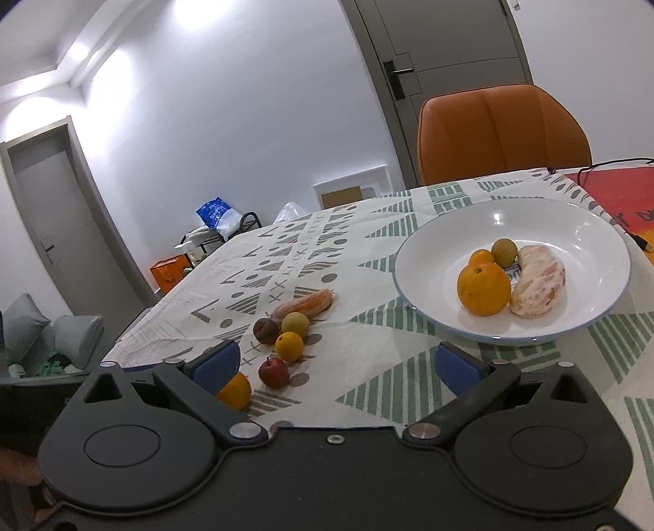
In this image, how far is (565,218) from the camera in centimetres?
22.9

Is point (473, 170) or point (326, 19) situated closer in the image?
point (473, 170)

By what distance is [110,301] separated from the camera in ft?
7.050

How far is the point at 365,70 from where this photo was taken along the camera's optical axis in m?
1.375

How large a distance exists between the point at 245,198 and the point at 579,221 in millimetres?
1979

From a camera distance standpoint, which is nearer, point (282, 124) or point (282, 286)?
point (282, 286)

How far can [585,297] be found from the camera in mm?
169

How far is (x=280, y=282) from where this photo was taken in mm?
362

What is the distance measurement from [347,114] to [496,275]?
1593 millimetres

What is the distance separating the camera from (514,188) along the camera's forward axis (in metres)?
0.375

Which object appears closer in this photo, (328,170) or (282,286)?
(282,286)

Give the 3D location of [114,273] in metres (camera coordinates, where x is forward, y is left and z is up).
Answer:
(2.239, 2.010, -0.035)

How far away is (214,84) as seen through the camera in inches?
61.56

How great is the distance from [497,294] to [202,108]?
6.807 feet

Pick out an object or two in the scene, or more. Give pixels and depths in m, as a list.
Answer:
- greenish round fruit (505,252): 0.233 m
- peeled citrus segment (537,286): 0.186 m

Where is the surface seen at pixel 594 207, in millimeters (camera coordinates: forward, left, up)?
(238, -283, 68)

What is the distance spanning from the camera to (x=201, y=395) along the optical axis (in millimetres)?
68

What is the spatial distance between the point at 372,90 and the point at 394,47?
0.915 ft
